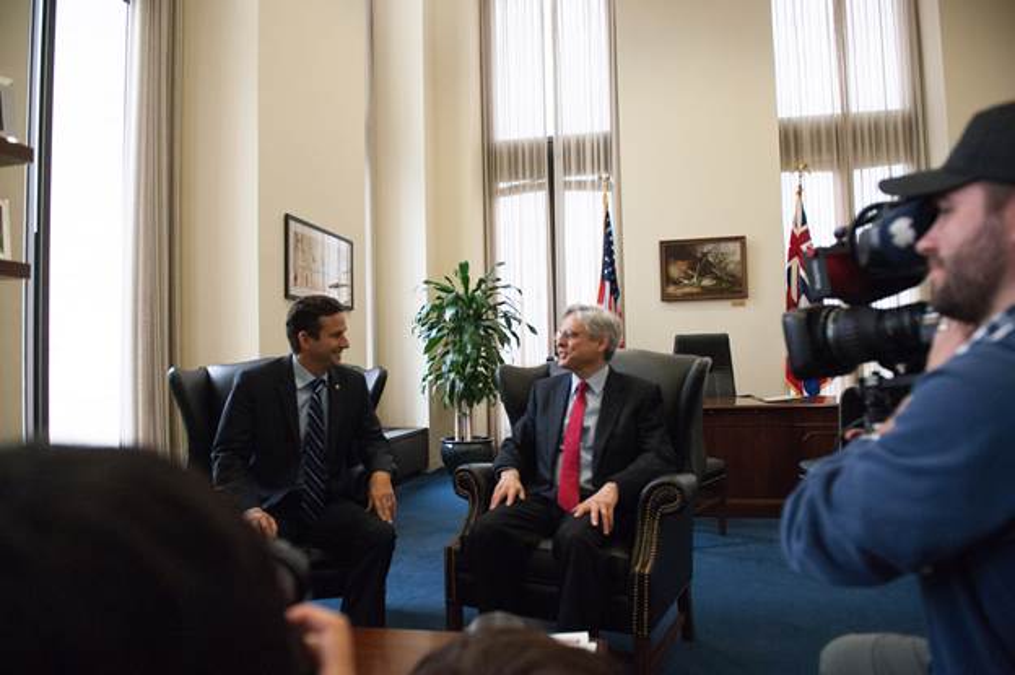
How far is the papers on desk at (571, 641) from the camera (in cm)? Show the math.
Endpoints: (551, 634), (597, 646)
Physical size ≈ 10.3 cm
Size in the image = sqrt((597 - 551)^2 + (646 - 634)^2) = 48 px
Focal length ≈ 710 px
Distance = focal length * physical size / size in the image = 710 * 10.3 / 48 = 152.4 cm
